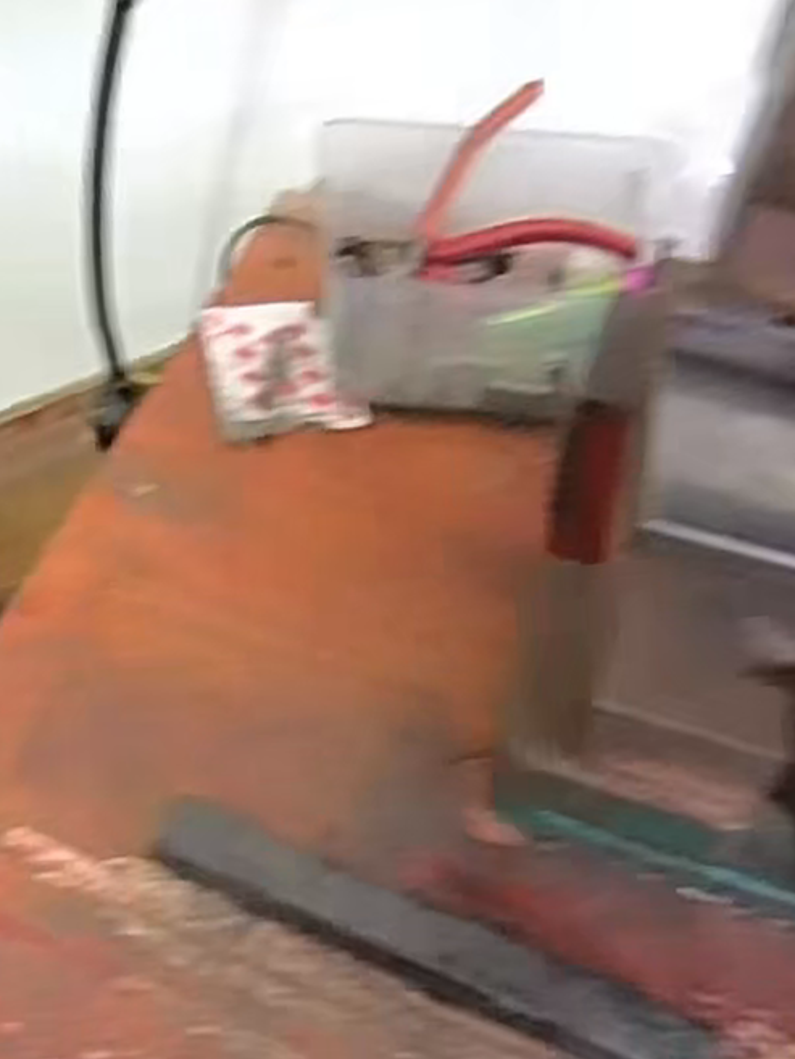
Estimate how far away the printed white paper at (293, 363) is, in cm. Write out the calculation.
Opposite edges: (215, 414), (371, 414)
Physical size: about 6.5 cm
Apparent size = 371 - 215 = 156 px
Focal length: about 1260 px
Depth = focal length * physical size / apparent size = 1260 * 6.5 / 156 = 52.5 cm
